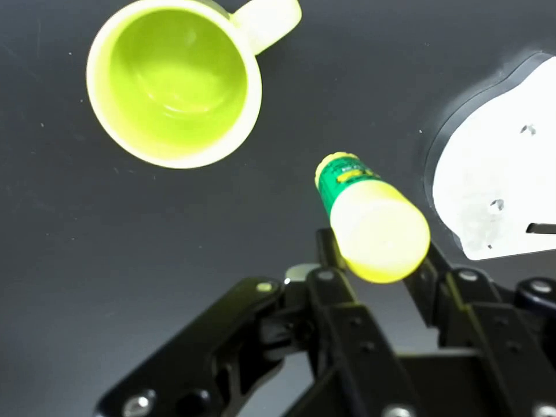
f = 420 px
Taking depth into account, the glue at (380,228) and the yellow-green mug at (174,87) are twenty-two centimetres apart.
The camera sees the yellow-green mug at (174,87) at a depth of thirty-one centimetres.
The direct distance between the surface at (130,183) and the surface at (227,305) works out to twenty-six centimetres.
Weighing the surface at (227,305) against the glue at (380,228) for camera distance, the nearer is the surface at (227,305).
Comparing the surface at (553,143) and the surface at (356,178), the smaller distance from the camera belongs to the surface at (356,178).
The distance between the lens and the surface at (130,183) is thirty-five centimetres.
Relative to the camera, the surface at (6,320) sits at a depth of forty centimetres.
